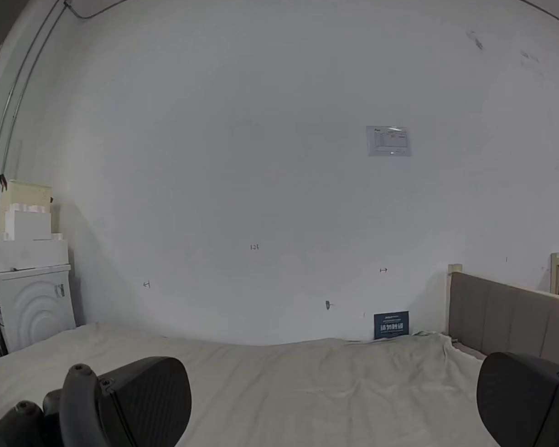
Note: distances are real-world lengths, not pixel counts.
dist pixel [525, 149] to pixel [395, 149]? 88.9 centimeters.
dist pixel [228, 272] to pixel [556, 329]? 129.0 centimeters.
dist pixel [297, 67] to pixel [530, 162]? 150.2 centimeters.
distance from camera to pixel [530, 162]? 101.0 centimeters.
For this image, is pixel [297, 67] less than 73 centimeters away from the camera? Nope.
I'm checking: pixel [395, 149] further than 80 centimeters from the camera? Yep.
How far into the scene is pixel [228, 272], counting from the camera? 125.8 centimeters.
